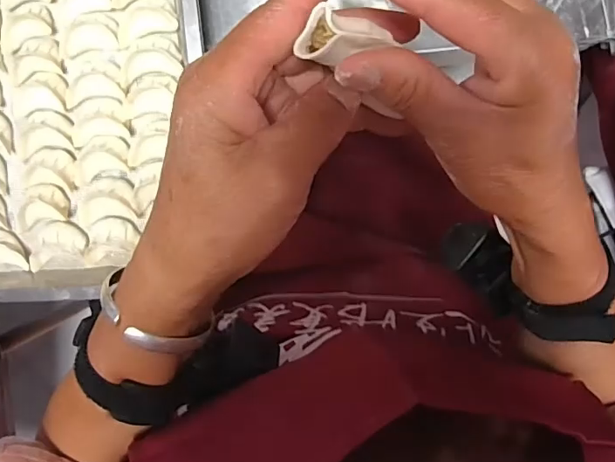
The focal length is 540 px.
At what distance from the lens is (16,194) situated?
0.422 m

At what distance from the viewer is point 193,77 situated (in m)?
0.182

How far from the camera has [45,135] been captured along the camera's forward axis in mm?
397

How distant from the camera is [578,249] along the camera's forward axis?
0.224 meters

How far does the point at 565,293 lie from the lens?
24.6 cm

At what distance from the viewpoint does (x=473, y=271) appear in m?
0.304

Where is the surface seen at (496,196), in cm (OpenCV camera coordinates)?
(7.4, -1.2, 20.2)

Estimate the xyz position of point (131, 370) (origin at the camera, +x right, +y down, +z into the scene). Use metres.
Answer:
(-0.081, 0.068, 0.237)

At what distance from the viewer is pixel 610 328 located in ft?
0.834

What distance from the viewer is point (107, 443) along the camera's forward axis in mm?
257

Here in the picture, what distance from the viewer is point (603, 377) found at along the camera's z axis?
0.279m
